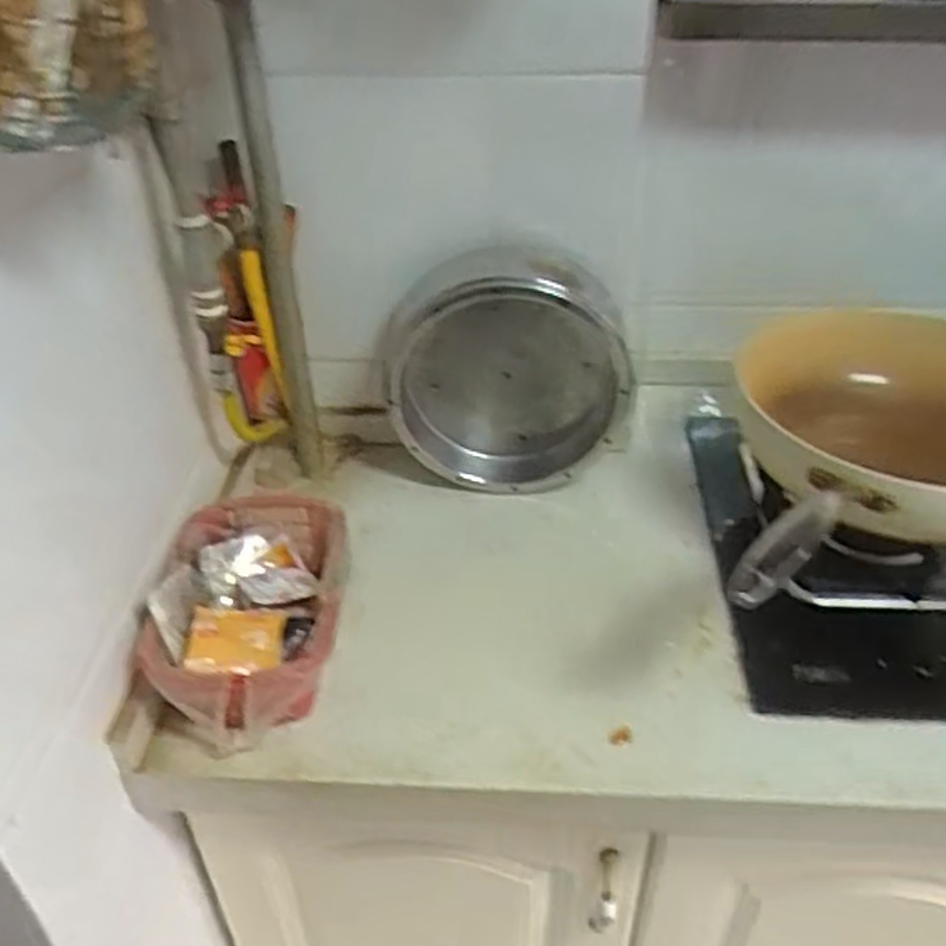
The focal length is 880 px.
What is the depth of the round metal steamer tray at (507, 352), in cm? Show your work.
Endpoints: (380, 365), (633, 365)
True size ≈ 26.2 cm
Apparent size = 633 - 380 = 253 px
Distance = focal length · true size / apparent size = 880 · 26.2 / 253 = 91.1 cm
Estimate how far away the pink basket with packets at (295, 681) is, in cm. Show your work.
Endpoints: (237, 496), (237, 751)
True size ≈ 21.8 cm
Apparent size = 751 - 496 = 255 px
Distance = focal length · true size / apparent size = 880 · 21.8 / 255 = 75.2 cm
